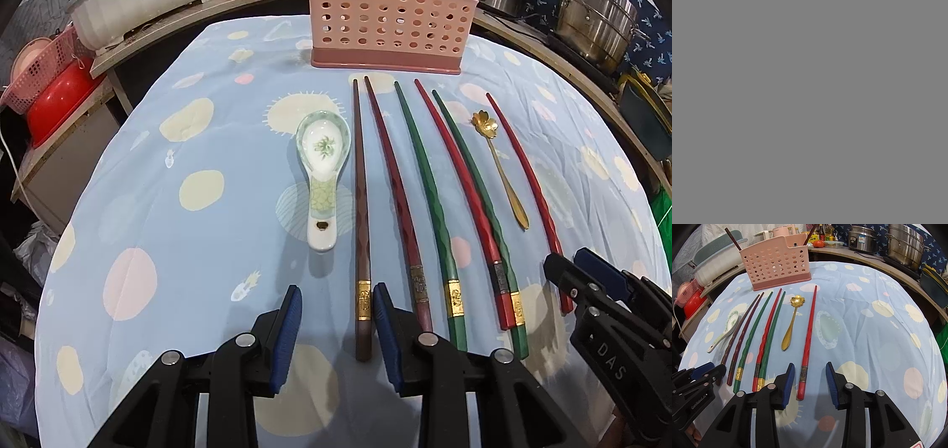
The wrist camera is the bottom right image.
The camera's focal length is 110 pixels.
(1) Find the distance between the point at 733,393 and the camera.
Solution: 10.8cm
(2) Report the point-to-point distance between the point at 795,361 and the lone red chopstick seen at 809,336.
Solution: 4.2cm
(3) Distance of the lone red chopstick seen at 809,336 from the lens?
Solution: 15.2cm
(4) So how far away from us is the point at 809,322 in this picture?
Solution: 16.8cm
